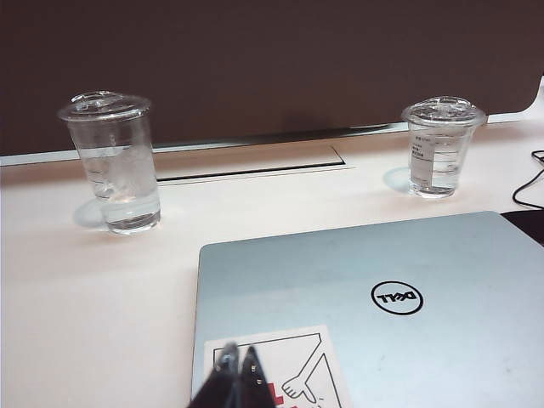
Distance from the closed silver Dell laptop at (382, 281) to point (444, 259)? Measure in cm.
Answer: 7.0
Is point (233, 256) nearer to the camera than point (282, 203), or the other way round?
Answer: point (233, 256)
Is point (78, 220) nearer to the camera than point (393, 266), or the other way round?
Answer: point (393, 266)
Say how far point (233, 256) is from point (138, 220). Measure in cm.
Answer: 15.2
Please determine how far apart point (282, 203) and point (296, 287) are. Measure in cm.
Answer: 20.1
Which is at less depth: point (138, 220) or the closed silver Dell laptop at (382, 281)?
Answer: closed silver Dell laptop at (382, 281)
In this image, is point (296, 287) over 15 cm away from the camera?
Answer: yes
